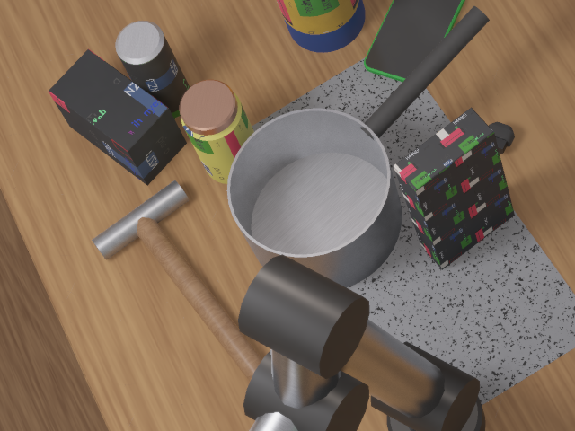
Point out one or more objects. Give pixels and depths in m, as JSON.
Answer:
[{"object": "pot", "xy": [331, 179], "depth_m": 2.334}, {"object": "box", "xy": [118, 117], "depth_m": 2.327}]

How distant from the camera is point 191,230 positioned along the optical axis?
2346 mm

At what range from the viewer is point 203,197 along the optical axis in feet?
7.75

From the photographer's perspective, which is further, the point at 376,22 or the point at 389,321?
the point at 376,22

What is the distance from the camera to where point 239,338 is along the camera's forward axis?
2253mm

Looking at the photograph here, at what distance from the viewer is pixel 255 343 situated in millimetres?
2274

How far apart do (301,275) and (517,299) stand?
54.3 cm

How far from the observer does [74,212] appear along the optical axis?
238.5cm

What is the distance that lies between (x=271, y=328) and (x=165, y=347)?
571 mm

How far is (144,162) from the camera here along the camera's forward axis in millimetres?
2347

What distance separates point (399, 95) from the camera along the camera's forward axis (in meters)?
2.25

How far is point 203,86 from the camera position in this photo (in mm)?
2269

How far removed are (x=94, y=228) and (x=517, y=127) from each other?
18.44 inches

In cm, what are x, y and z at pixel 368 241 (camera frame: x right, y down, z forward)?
(8.3, 2.7, 222.1)

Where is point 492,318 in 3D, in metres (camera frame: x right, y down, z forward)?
(0.209, 0.105, 2.233)

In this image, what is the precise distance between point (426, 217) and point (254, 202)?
0.25m

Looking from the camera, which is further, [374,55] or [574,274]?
[374,55]

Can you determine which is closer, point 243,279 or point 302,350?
point 302,350
